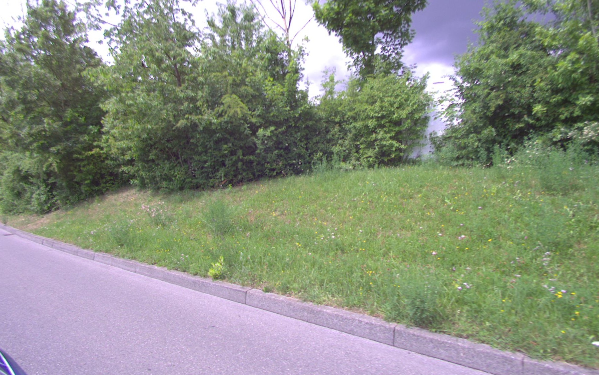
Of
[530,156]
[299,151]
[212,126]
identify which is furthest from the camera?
[299,151]

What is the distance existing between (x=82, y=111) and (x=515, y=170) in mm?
15314

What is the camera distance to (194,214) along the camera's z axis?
9.06m

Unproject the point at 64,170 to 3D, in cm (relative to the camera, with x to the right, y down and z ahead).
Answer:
(-982, -70, 1446)

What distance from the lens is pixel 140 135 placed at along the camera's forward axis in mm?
10316

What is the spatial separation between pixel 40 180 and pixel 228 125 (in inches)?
443

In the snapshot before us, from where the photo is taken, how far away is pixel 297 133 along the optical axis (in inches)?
429

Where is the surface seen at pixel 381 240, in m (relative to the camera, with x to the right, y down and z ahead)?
(1.28, 0.80, 5.56)

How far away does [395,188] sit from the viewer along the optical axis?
24.8 ft

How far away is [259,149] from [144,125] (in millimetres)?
4200

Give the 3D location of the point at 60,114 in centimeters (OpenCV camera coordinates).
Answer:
(-958, -285, 1387)

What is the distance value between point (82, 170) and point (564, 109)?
15565 millimetres

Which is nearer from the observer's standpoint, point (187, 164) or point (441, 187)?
point (441, 187)

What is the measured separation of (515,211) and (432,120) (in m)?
5.64

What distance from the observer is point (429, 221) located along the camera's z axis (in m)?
5.93

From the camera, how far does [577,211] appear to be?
179 inches

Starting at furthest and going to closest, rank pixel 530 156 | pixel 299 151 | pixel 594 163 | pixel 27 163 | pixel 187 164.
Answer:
pixel 27 163 > pixel 187 164 > pixel 299 151 > pixel 530 156 > pixel 594 163

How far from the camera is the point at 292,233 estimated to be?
6.46m

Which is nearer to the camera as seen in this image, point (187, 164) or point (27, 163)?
point (187, 164)

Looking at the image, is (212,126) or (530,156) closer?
(530,156)

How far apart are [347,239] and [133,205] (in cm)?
867

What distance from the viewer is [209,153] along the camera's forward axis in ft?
35.0

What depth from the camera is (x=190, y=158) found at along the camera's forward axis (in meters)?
11.2
